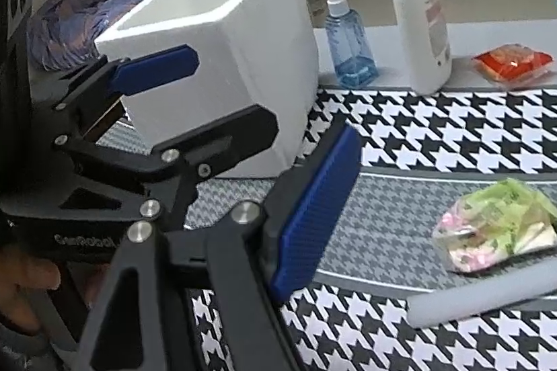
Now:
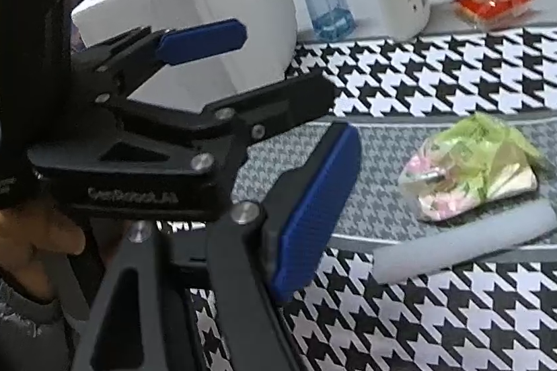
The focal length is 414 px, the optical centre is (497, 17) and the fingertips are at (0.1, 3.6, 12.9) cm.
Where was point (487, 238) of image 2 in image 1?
[513, 289]
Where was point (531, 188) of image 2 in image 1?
[553, 245]
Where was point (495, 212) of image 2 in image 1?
[519, 266]
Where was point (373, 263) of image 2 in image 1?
[405, 309]
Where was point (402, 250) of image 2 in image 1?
[434, 298]
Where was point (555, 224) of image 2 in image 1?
out of view
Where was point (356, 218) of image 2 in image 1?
[387, 267]
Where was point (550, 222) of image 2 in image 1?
out of view
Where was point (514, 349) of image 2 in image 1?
out of view
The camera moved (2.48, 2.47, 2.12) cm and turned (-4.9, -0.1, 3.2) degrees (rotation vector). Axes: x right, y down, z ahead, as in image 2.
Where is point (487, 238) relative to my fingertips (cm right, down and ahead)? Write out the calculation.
In image 1: (513, 289)
Lens distortion: too large to triangulate
Depth ≈ 20.4 cm
Right of the camera ≈ -0.6 cm
Down from the camera ≈ 12.2 cm
From the fingertips = (right, down, depth) - fingertips = (-0.6, 12.2, 20.4) - (0.1, 3.6, 12.9) = (-0.7, 8.6, 7.5) cm
Between the fingers? no
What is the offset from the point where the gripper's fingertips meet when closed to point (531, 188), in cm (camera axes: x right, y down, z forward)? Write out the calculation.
In image 1: (553, 245)
Lens distortion: too large to triangulate
Depth ≈ 23.2 cm
Right of the camera ≈ 2.0 cm
Down from the camera ≈ 10.2 cm
From the fingertips = (right, down, depth) - fingertips = (2.0, 10.2, 23.2) - (0.1, 3.6, 12.9) = (1.9, 6.6, 10.3) cm
Between the fingers? no
